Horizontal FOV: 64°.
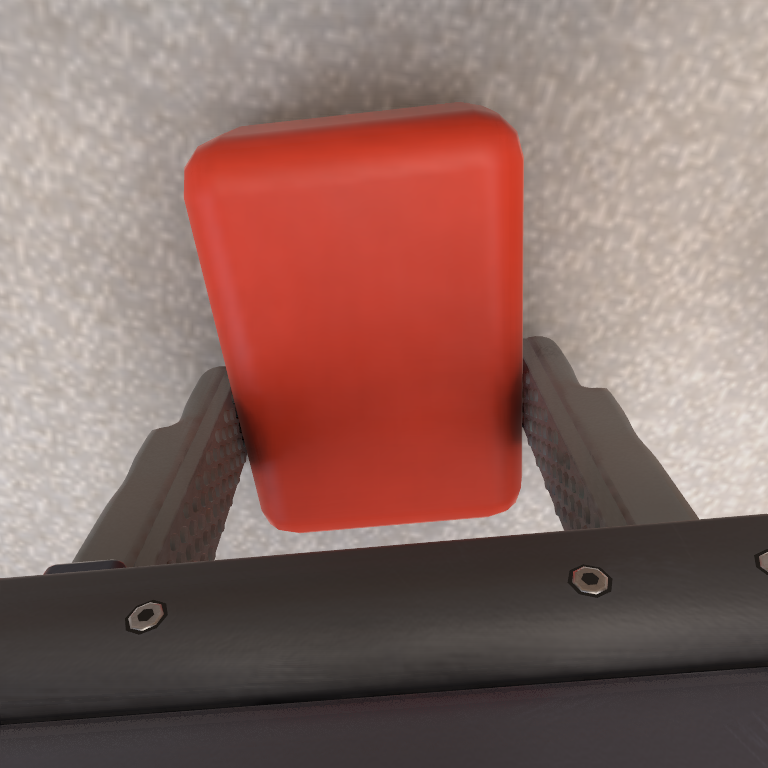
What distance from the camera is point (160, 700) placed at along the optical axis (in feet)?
0.20

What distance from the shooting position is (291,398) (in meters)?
0.14

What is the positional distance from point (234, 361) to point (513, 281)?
0.06 metres

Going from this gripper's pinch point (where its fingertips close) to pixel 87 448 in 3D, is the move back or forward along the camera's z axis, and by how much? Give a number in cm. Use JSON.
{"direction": "forward", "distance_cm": 2.4}

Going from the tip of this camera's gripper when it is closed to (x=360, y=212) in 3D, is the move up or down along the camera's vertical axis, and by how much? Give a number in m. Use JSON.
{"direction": "up", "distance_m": 0.034}

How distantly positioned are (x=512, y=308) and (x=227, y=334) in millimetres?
62

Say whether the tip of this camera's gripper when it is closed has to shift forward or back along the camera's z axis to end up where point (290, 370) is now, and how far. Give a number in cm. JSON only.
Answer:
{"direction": "back", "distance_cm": 2.8}

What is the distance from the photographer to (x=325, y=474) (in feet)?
0.49

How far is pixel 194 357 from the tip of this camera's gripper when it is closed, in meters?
0.05

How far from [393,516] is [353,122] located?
92mm

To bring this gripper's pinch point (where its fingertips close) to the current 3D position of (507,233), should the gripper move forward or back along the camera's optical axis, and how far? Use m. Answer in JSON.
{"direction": "back", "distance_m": 0.041}

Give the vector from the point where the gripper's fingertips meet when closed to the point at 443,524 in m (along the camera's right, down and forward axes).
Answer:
(0.021, 0.046, 0.039)

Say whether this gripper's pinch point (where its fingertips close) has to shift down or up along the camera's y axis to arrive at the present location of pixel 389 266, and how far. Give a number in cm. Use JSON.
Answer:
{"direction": "up", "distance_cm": 2.4}

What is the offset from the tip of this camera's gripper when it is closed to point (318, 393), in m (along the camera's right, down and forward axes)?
(-0.014, 0.002, -0.025)

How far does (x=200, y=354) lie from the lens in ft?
0.57

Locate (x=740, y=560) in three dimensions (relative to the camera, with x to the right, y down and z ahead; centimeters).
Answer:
(4.0, 2.0, 6.9)

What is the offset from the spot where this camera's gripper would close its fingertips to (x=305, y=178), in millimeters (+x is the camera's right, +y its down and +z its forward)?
(-14, -39, -47)

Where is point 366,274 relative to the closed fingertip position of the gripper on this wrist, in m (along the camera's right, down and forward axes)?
(-0.003, -0.023, -0.038)

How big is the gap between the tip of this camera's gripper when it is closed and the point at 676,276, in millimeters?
84

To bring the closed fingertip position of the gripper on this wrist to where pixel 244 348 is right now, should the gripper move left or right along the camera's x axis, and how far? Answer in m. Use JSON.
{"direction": "left", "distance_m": 0.029}
